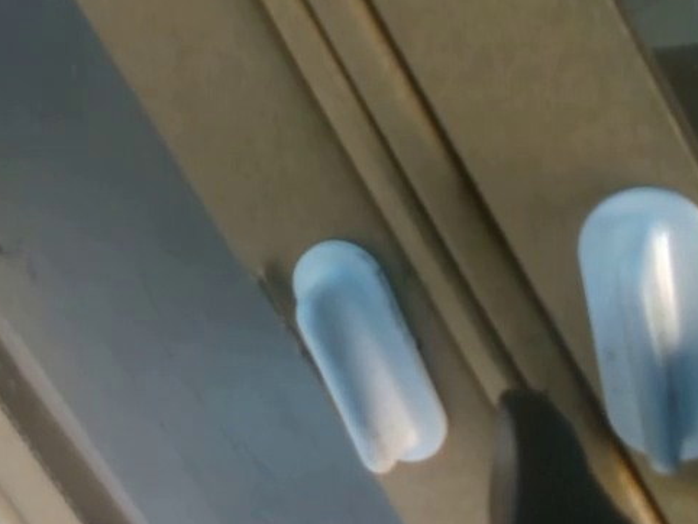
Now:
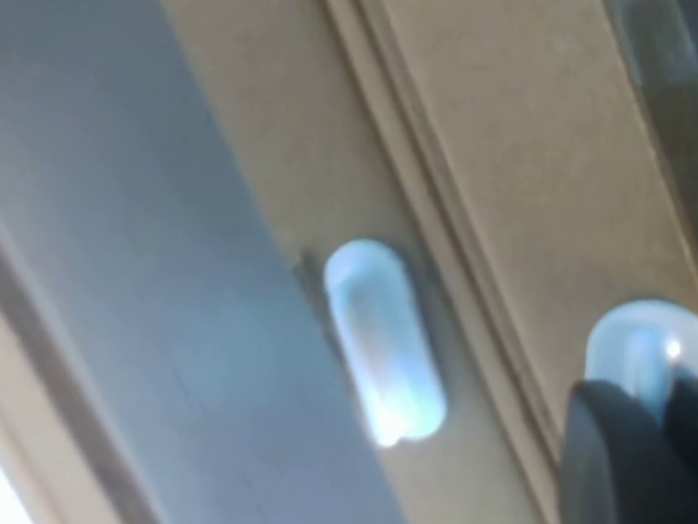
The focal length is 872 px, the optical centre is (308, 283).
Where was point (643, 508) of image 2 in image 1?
on the gripper
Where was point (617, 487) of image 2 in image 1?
on the gripper
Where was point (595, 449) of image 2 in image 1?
on the gripper
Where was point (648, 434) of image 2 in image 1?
on the gripper
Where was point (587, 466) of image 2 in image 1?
on the gripper
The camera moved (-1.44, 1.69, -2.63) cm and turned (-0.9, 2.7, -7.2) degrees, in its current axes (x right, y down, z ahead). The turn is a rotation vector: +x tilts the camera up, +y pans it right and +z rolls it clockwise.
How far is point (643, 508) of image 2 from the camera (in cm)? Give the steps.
Same point in image 1: it moves with the camera, so can't triangulate
Estimated depth: about 8.3 cm
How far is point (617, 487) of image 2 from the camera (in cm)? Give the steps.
Same point in image 1: it moves with the camera, so can't triangulate
Estimated depth: about 8.9 cm
